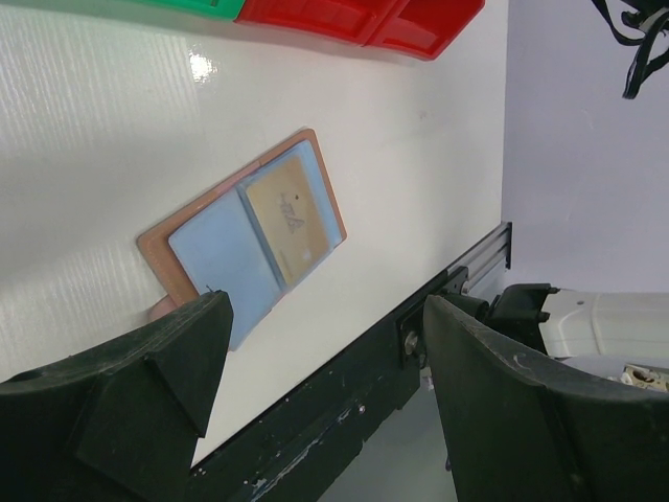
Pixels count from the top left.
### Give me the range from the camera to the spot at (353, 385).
16.7in.

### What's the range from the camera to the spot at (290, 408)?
13.9in.

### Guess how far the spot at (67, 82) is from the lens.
7.5in.

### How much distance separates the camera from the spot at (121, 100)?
8.3in.

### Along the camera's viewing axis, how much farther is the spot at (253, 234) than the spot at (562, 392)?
8.8in.

